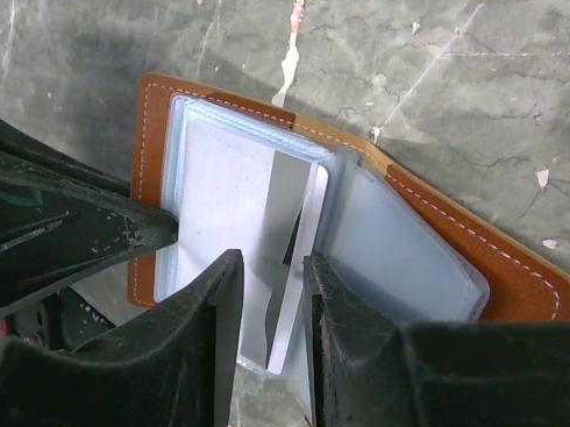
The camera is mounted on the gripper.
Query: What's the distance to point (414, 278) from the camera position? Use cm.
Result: roughly 12.0 centimetres
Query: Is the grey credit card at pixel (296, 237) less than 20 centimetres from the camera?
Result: yes
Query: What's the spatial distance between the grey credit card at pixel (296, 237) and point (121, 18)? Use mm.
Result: roughly 126 millimetres
